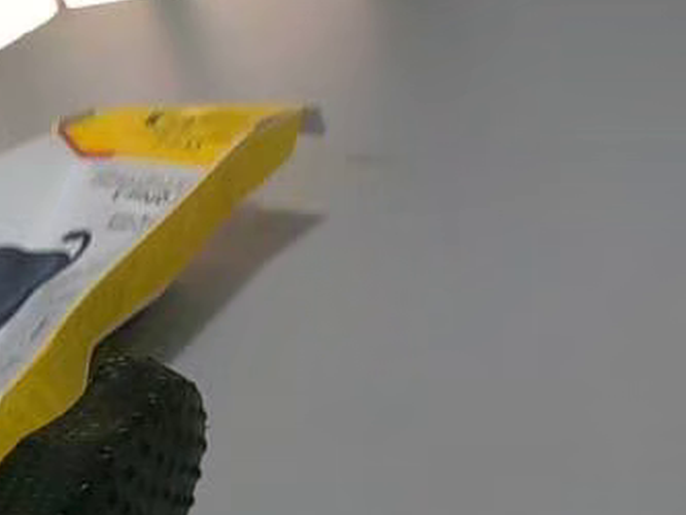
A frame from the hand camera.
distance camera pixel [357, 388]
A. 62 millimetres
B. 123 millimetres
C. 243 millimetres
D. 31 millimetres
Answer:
C
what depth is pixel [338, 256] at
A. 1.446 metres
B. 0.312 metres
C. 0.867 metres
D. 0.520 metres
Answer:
B
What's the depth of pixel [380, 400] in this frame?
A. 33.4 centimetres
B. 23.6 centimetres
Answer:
B
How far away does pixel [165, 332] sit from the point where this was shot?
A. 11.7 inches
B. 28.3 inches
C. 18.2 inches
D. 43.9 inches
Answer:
A
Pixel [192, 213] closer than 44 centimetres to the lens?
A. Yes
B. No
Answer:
A
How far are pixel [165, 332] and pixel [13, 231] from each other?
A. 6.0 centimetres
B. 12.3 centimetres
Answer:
A
